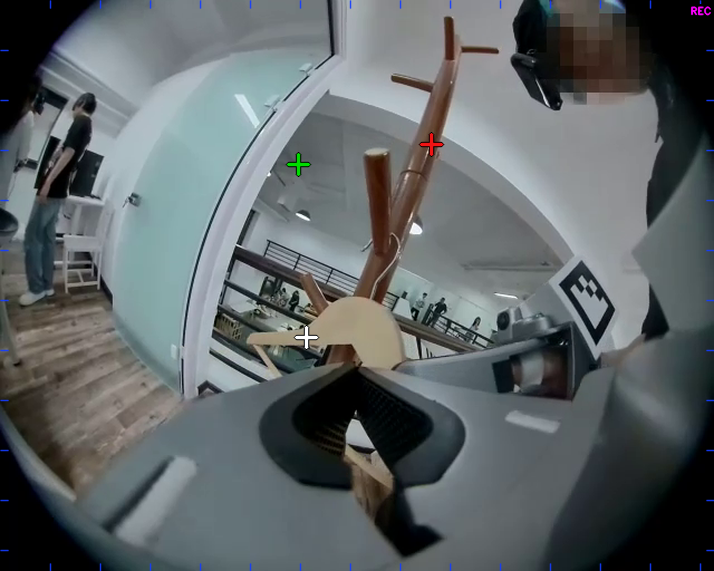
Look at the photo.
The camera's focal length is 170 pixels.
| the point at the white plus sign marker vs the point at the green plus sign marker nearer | The point at the white plus sign marker |
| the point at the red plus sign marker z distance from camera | 0.5 feet |
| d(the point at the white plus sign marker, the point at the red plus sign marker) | 0.8 feet |
